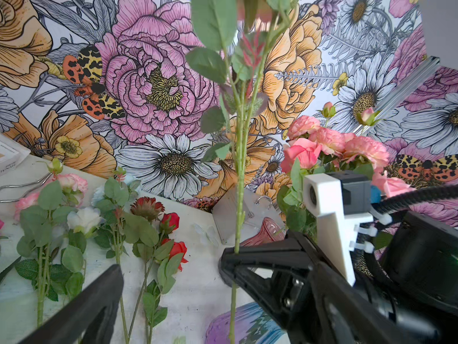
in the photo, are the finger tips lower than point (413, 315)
no
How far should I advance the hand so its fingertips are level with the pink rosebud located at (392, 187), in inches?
7.2 inches
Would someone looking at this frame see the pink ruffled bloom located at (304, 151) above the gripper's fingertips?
yes
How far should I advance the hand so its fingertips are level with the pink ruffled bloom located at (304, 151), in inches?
10.9 inches
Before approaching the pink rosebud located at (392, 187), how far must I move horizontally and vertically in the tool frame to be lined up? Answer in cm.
25.9 centimeters right / 6.8 centimeters down
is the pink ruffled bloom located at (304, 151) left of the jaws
no
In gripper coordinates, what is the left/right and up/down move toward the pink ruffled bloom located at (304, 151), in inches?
6.4 inches right / 2.1 inches down
